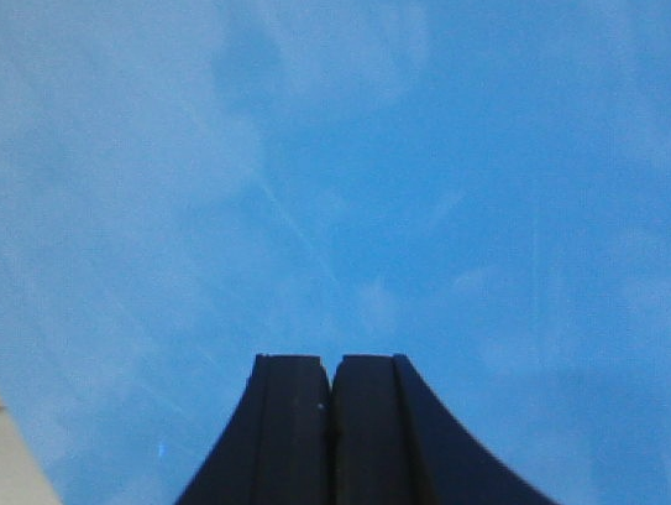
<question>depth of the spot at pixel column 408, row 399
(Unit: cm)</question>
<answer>It's 9.6 cm away.</answer>
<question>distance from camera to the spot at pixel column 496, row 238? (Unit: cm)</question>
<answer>Depth: 20.4 cm.</answer>
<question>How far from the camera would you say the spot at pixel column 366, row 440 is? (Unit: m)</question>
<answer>Maybe 0.089 m.</answer>
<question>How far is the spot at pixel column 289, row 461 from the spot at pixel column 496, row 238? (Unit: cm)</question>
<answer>Approximately 13.9 cm.</answer>
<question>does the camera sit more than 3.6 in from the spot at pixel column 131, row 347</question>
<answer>yes</answer>
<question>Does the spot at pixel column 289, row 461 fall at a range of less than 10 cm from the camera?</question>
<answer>yes</answer>
